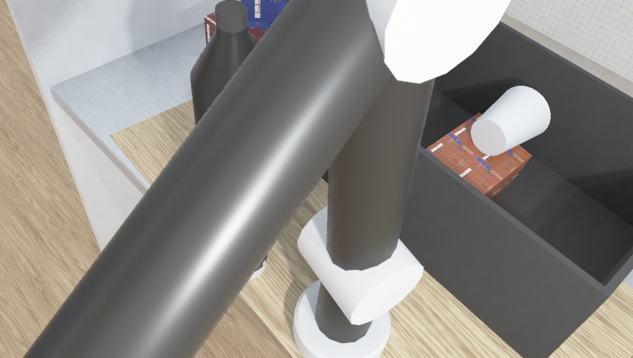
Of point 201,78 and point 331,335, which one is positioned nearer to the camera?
point 201,78

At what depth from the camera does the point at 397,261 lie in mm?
476

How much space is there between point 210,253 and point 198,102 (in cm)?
34.2

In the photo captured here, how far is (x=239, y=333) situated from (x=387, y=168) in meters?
1.081

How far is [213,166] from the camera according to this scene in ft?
0.773

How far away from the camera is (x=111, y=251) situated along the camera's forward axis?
24.0 cm

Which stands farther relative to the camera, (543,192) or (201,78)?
(543,192)

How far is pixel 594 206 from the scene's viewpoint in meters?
0.797

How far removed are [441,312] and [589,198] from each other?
1.042ft

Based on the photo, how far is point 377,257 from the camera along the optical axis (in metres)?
0.460

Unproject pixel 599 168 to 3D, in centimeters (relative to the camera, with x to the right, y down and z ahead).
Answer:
(40.2, -1.5, 77.6)

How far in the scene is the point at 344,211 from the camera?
0.414m

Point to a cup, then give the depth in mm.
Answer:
(511, 121), 717 mm

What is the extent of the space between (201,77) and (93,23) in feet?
1.387

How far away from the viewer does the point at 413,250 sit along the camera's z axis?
70.0 cm

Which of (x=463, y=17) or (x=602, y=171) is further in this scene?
(x=602, y=171)

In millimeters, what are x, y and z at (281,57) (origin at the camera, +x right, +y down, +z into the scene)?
(-16, -54, 243)

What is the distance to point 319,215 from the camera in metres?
0.508
